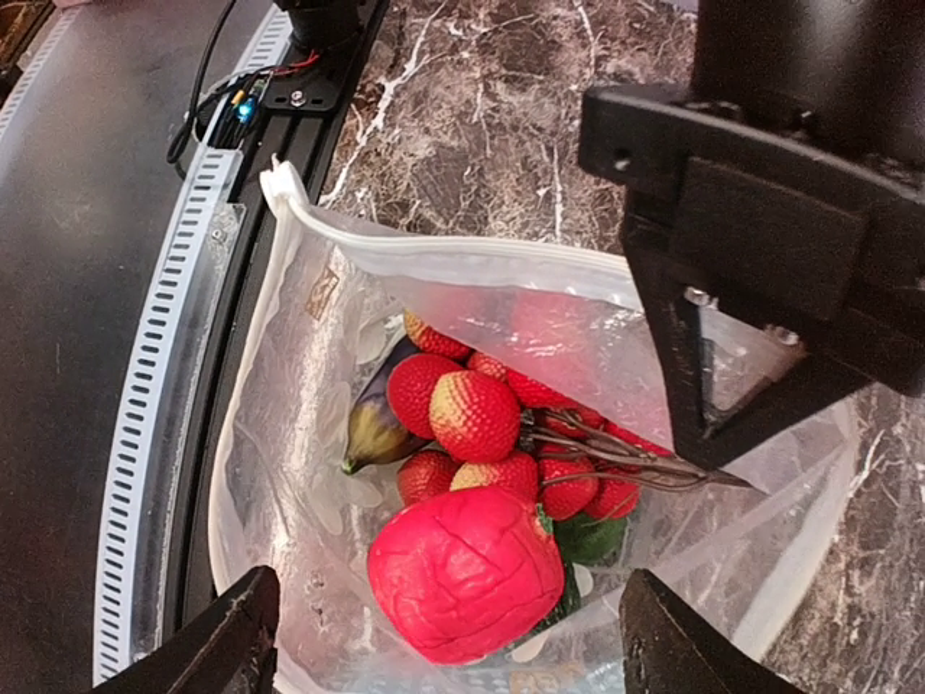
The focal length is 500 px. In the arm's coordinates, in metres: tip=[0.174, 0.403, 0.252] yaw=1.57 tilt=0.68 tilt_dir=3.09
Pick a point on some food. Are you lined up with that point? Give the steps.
Food: pixel (467, 574)
Going straight down, the gripper lands at: (444, 552)
Offset right in the picture ≈ 0.007 m
Offset up in the picture ≈ -0.007 m
Picture right, in the arm's axes = (cos(yaw), sin(yaw)) = (cos(1.57), sin(1.57)) = (0.001, 1.000)
Picture up, in the arm's axes = (-sin(yaw), cos(yaw)) = (-1.000, 0.001)
Move = offset right × picture right + offset up × picture up = 0.007 × (0.001, 1.000) + (-0.007) × (-1.000, 0.001) = (0.007, 0.007) m
New position = tip + move = (0.174, 0.403) + (0.007, 0.007) = (0.181, 0.410) m
Length of the move = √(0.007² + 0.007²) = 0.010 m
Lined up (within 0.02 m)? 0.010 < 0.02, so yes
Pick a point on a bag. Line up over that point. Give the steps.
Bag: pixel (551, 310)
Going straight down, the gripper lands at: (444, 552)
Offset right in the picture ≈ 0.028 m
Offset up in the picture ≈ 0.069 m
Picture right, in the arm's axes = (cos(yaw), sin(yaw)) = (cos(1.57), sin(1.57)) = (0.001, 1.000)
Picture up, in the arm's axes = (-sin(yaw), cos(yaw)) = (-1.000, 0.001)
Move = offset right × picture right + offset up × picture up = 0.028 × (0.001, 1.000) + 0.069 × (-1.000, 0.001) = (-0.069, 0.028) m
New position = tip + move = (0.174, 0.403) + (-0.069, 0.028) = (0.105, 0.431) m
Length of the move = √((-0.069)² + 0.028²) = 0.074 m
Lined up before the move (within 0.02 m)? 0.074 ≥ 0.02, so no
